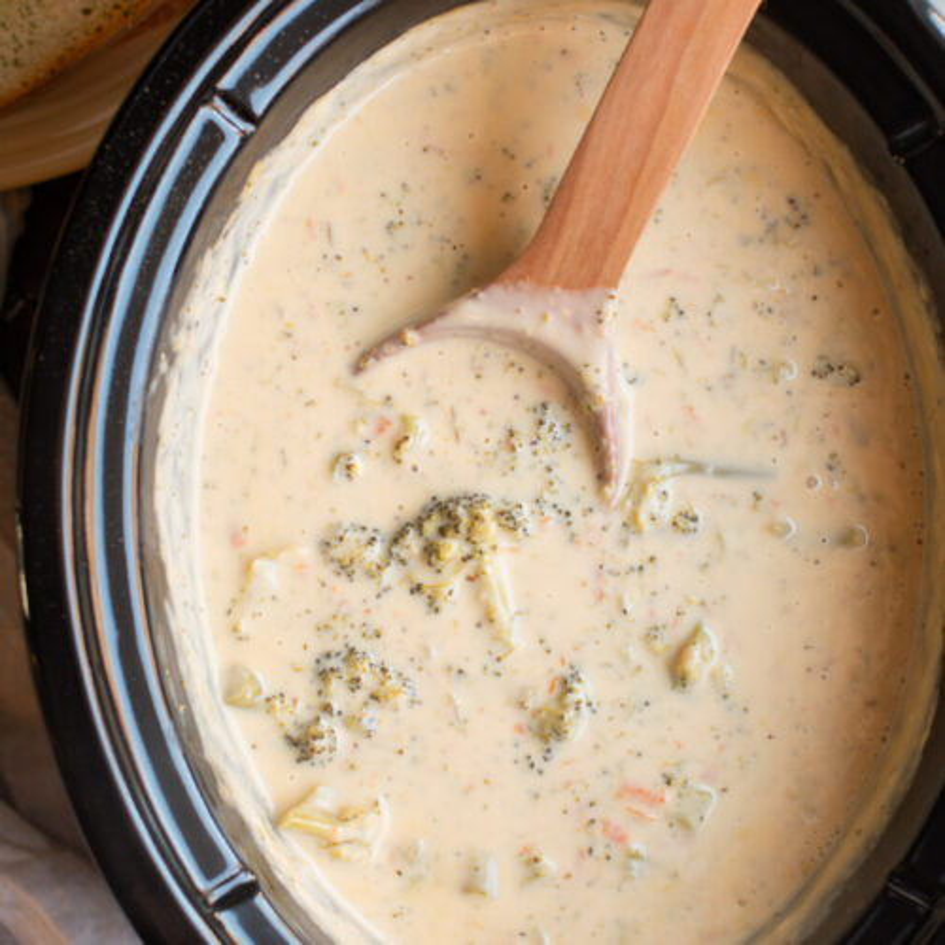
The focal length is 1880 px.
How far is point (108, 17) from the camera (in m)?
0.546
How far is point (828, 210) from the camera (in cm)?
51.9
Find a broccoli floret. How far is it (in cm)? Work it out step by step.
Position in the image: (354, 692)
Edge pixels: (290, 734), (399, 671)
Size in the image = √((399 - 290)² + (734 - 671)²) = 126 px
Real size ≈ 3.4 cm
Depth = focal length × real size / size in the image = 1880 × 3.4 / 126 = 50.7 cm
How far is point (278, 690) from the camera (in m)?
0.510
